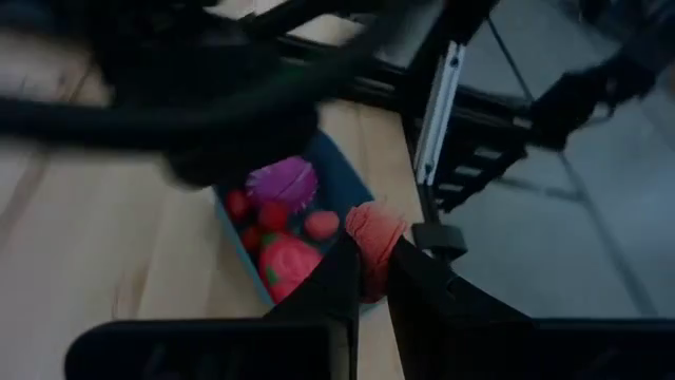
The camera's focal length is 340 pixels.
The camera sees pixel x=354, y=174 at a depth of 11 inches.
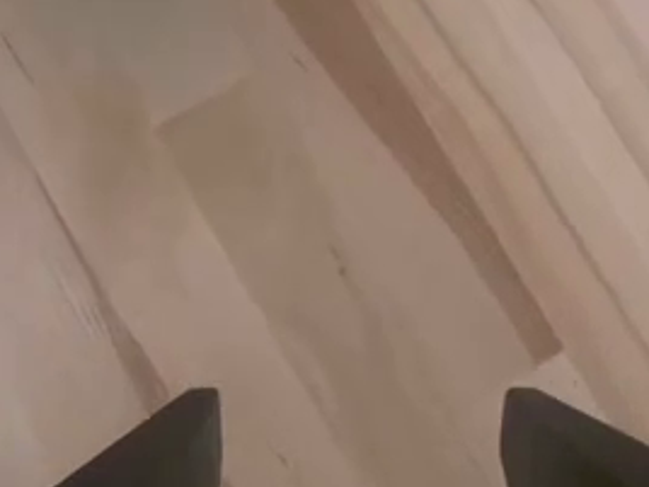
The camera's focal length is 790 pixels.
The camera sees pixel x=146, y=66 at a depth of 12 inches.
